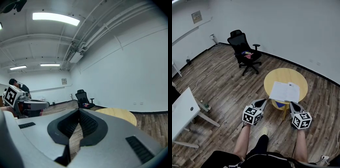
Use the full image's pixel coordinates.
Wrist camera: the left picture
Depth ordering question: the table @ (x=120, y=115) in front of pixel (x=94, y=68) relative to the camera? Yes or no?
Yes.
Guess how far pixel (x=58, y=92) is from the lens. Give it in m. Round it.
Roughly 3.92 meters.
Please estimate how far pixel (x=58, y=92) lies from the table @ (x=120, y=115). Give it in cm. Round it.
Roughly 433 centimeters.
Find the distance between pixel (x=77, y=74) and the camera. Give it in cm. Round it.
Roughly 369 centimeters.
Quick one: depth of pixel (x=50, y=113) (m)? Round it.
Roughly 2.08 meters.
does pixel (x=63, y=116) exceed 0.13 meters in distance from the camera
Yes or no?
No.
